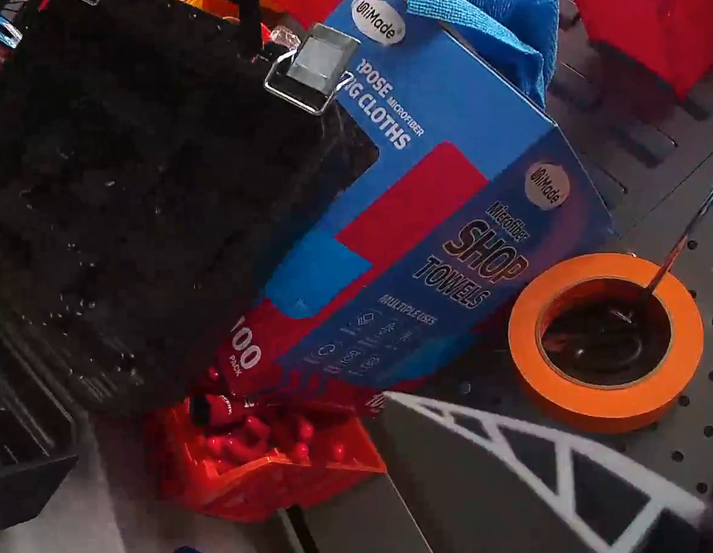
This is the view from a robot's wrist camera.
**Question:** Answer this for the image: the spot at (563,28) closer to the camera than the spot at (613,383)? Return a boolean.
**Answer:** false

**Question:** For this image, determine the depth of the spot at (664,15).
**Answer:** approximately 15.2 inches

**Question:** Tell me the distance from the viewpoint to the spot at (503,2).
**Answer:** approximately 14.6 inches

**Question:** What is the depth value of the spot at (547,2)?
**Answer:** approximately 14.2 inches

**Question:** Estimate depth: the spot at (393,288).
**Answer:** approximately 13.9 inches

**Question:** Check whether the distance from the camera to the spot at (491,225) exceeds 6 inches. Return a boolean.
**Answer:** true

